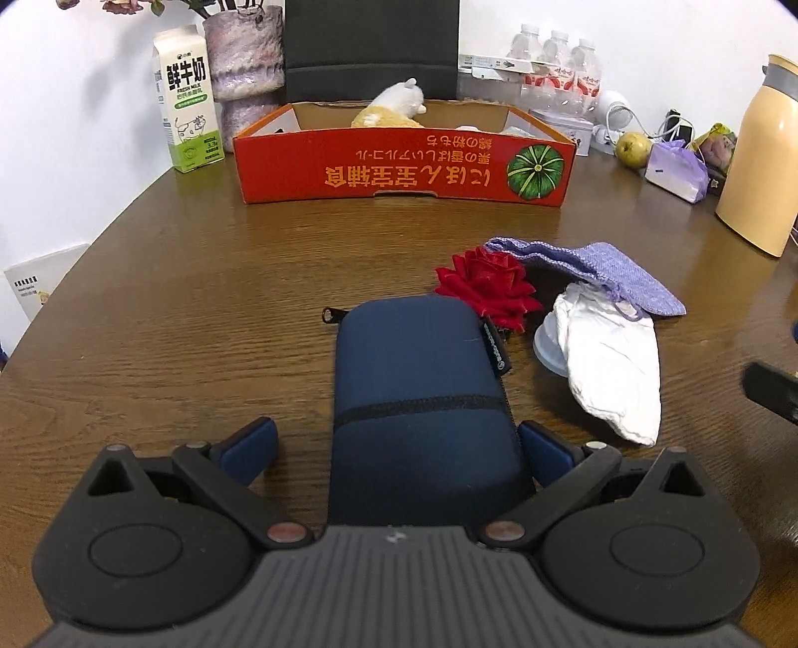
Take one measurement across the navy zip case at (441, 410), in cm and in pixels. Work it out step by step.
Physical size ≈ 6.8 cm
Edge pixels: (333, 410), (509, 410)
Size in pixels = 509 - 333 = 176 px
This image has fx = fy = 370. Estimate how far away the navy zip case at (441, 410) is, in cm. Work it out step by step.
Distance from the camera = focal length · physical size / size in pixels = 370 · 6.8 / 176 = 14.3 cm
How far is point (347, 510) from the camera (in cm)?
10.9
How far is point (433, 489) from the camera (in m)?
0.109
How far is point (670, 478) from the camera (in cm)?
7.3
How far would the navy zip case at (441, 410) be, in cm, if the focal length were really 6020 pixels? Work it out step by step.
Distance from the camera = focal length · physical size / size in pixels = 6020 · 6.8 / 176 = 232.6 cm
